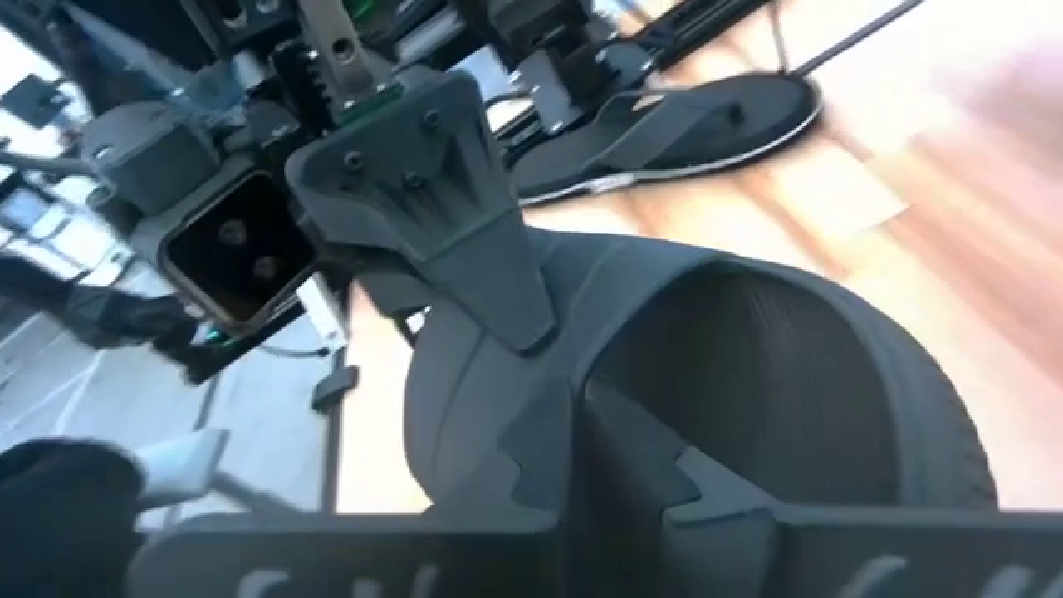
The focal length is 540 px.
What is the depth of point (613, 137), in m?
0.49
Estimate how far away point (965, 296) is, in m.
0.28
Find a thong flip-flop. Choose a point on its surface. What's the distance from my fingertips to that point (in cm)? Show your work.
Where the fingertips would meet: pixel (578, 393), depth ≈ 10.9 cm
Thong flip-flop: pixel (715, 125), depth ≈ 42.1 cm
Forward = object depth - fingertip depth = 42.1 - 10.9 = 31.2 cm
Right of the fingertips ≈ 13.8 cm
Down from the fingertips ≈ -15.8 cm
Total distance = sqrt(forward^2 + right^2 + down^2) = sqrt(31.2^2 + 13.8^2 + (-15.8)^2) = 37.6 cm
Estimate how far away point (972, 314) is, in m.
0.27
